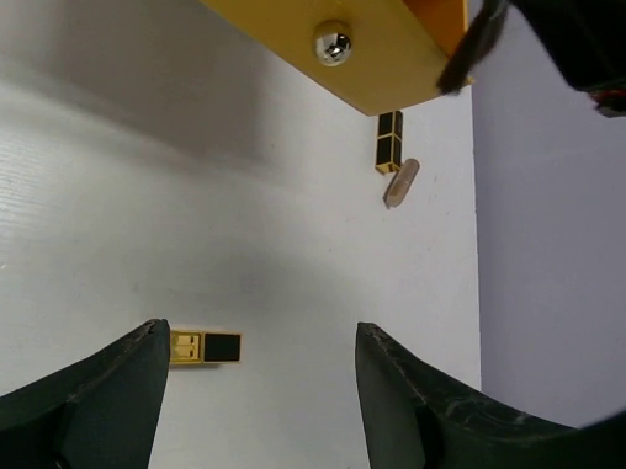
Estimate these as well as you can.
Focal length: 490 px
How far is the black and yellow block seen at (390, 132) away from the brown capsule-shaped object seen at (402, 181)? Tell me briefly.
About 6.0 cm.
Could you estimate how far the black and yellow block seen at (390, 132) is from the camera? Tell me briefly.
Depth: 55.9 cm.
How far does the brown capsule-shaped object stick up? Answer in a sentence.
It stands 1.9 cm high.
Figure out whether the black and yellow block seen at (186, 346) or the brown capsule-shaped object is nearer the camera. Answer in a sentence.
The closer one is the black and yellow block.
